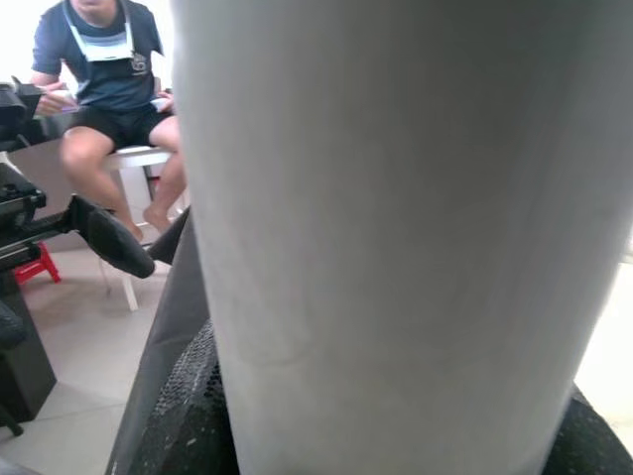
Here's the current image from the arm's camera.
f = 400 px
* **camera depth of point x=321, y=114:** 4.6 cm.
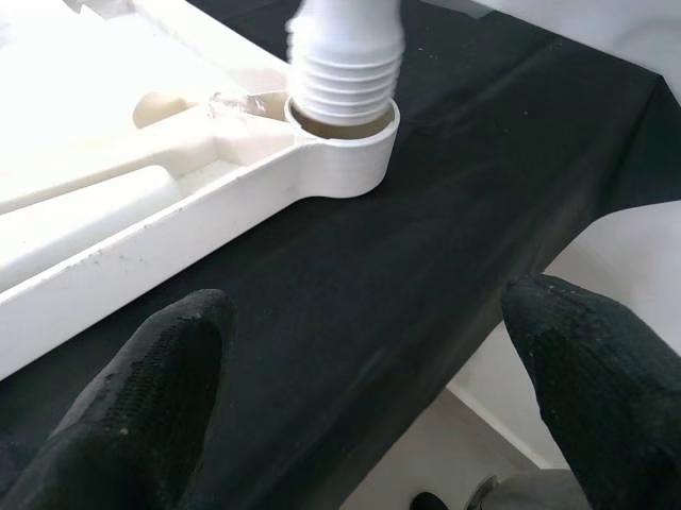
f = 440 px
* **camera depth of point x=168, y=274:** 20.8 cm.
